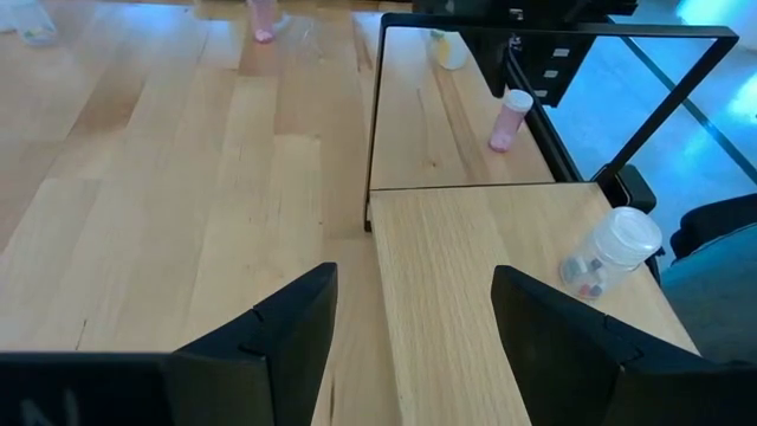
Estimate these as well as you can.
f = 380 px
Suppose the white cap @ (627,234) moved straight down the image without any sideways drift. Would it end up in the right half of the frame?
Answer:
yes
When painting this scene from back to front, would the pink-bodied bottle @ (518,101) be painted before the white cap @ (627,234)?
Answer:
yes
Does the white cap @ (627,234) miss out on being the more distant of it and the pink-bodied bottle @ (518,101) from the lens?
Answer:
yes
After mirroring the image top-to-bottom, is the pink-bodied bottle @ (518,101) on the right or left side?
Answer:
right
